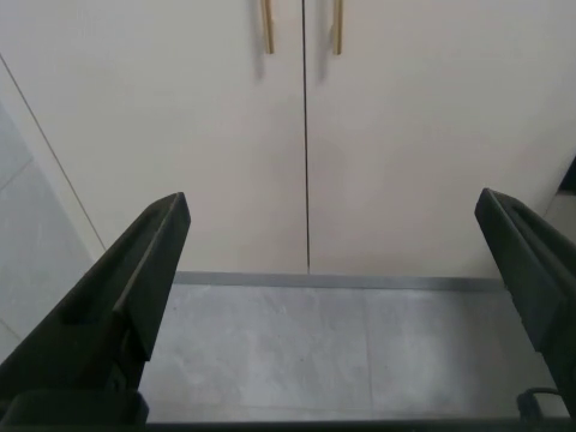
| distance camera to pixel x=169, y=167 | 57.4 centimeters. |
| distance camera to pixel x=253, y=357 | 72.4 centimeters. |
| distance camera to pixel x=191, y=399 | 67.4 centimeters. |
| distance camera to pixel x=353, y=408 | 64.3 centimeters. |
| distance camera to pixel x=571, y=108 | 45.8 centimeters. |
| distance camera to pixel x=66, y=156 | 57.4 centimeters. |
